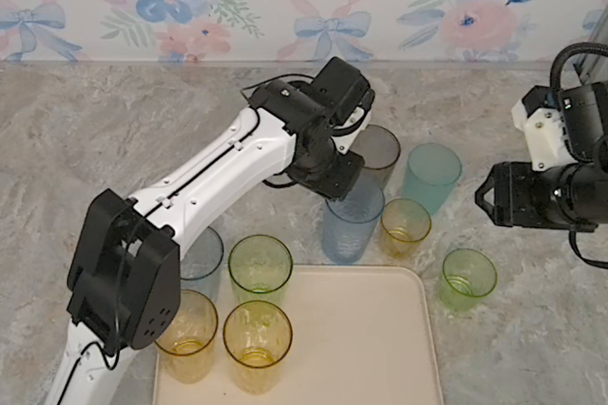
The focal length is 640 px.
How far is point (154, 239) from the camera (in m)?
0.543
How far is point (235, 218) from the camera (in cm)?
103.5
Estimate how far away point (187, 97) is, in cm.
120.6
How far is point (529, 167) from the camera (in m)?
0.652
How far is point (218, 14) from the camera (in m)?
1.196
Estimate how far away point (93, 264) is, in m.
0.572
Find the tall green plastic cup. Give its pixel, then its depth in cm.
(266, 261), 80.8 cm
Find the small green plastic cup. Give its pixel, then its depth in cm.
(467, 276), 95.1 cm
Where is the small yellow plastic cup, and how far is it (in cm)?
(405, 222), 100.2 cm
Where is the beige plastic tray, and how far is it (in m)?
(364, 380), 0.868 m
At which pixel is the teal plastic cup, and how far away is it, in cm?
(433, 168), 97.0 cm
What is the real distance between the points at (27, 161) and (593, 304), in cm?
92.7
